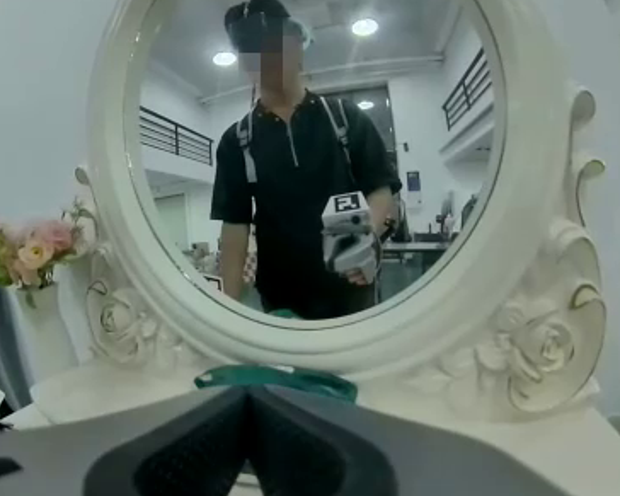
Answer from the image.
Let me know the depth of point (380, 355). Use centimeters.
Around 22.8 cm.
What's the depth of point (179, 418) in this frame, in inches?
Point (179, 418) sits about 2.5 in away.
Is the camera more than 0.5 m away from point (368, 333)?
nope
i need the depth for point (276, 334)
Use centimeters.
Estimated at 25.9 cm.
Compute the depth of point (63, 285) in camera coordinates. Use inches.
13.2 in from the camera.
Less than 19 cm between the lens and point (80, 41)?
nope
